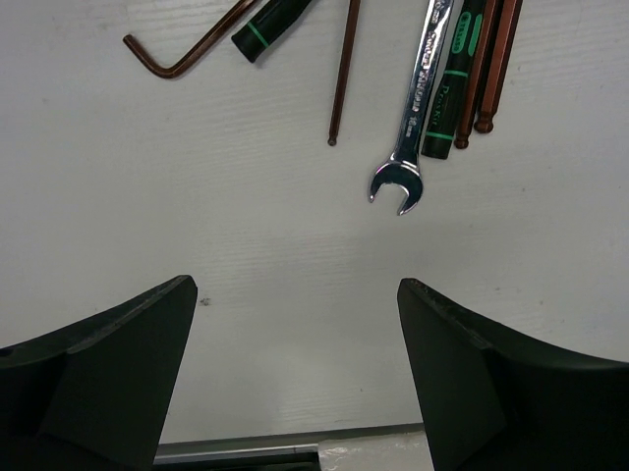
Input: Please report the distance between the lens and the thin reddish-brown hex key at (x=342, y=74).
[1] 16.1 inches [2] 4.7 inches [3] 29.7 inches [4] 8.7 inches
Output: 4
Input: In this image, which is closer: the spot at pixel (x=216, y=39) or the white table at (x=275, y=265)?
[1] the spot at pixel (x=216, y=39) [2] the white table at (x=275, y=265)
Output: 1
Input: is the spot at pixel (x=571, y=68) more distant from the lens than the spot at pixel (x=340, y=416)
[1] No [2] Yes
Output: 1
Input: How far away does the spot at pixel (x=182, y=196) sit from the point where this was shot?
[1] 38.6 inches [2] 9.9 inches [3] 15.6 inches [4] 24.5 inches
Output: 2
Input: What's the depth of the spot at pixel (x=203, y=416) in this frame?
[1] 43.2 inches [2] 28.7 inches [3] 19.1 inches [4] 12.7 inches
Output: 4
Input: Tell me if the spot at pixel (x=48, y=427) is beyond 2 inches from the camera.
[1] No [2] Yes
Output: 2
